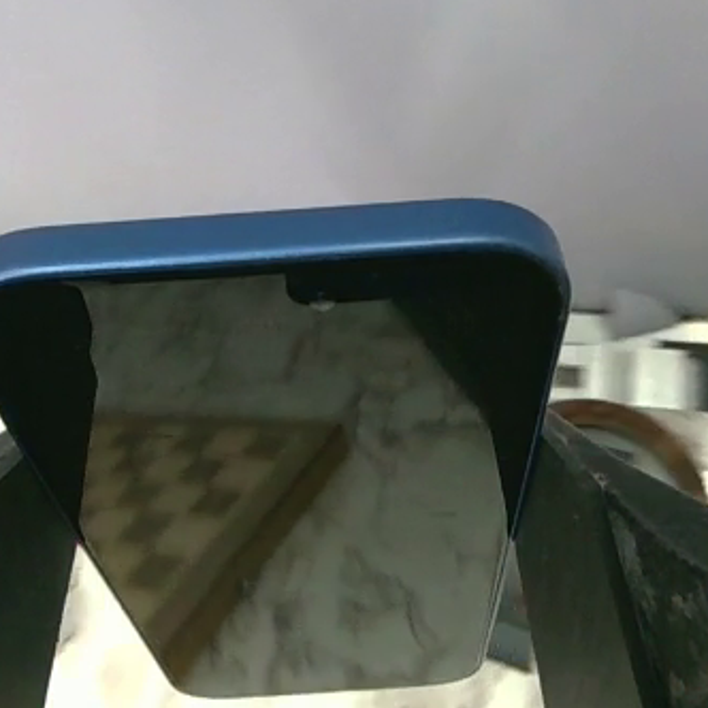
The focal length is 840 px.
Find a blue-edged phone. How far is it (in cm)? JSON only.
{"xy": [276, 414], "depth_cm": 10.9}
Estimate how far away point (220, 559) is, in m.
0.136
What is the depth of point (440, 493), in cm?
12.4
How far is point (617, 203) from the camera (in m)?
0.266
